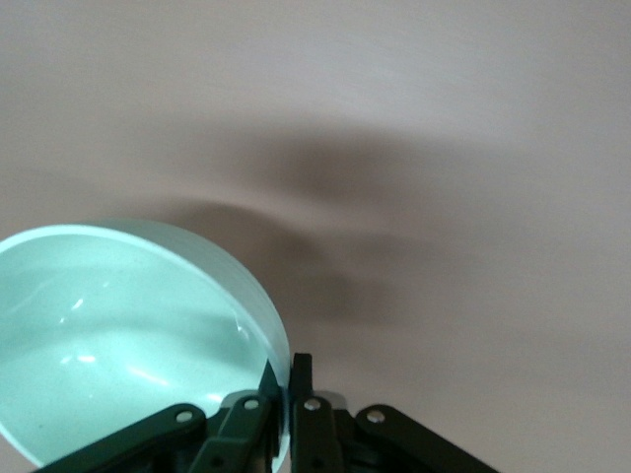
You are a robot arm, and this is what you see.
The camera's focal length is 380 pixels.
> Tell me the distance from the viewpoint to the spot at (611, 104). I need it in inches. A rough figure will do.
7 in
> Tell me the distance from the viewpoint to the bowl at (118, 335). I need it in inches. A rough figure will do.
8 in
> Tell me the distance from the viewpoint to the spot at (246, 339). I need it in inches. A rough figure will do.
8 in
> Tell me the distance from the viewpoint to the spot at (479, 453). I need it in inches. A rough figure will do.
10 in
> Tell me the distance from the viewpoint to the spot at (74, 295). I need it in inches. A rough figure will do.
7 in
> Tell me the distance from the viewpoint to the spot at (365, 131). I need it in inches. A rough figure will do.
8 in
